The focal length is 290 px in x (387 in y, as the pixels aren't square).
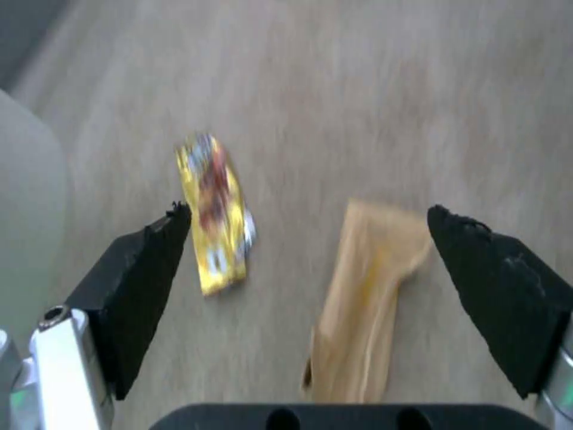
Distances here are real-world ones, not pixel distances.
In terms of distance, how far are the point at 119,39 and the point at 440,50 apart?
1.891 feet

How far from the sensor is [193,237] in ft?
1.09

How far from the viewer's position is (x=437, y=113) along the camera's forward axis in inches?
12.37

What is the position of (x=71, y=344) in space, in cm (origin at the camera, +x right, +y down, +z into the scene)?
(-4.7, 2.1, 6.3)

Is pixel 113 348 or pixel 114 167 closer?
pixel 113 348

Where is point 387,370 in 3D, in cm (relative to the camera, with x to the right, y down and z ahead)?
(8.3, 9.7, 24.5)

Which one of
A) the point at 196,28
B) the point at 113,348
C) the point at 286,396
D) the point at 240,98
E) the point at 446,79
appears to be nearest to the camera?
the point at 113,348

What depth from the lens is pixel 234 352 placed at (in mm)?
293

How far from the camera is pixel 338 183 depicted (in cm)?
32.1

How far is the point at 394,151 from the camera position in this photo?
1.030 feet

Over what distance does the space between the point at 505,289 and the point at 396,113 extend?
0.898 ft

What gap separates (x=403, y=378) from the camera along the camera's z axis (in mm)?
243

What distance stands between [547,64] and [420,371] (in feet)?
0.88

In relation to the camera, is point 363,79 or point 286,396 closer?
point 286,396

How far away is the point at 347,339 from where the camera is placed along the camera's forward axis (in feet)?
0.74

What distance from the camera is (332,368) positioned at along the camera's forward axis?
0.22m

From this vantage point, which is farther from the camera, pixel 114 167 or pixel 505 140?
pixel 114 167

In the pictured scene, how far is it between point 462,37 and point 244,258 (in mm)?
317

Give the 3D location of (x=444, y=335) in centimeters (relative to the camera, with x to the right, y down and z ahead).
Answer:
(13.1, 7.4, 24.4)

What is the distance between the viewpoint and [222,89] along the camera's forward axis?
43.2 centimetres

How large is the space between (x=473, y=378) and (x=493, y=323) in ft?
0.58

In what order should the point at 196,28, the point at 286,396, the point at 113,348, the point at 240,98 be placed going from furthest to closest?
1. the point at 196,28
2. the point at 240,98
3. the point at 286,396
4. the point at 113,348

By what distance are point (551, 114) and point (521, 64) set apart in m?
0.05
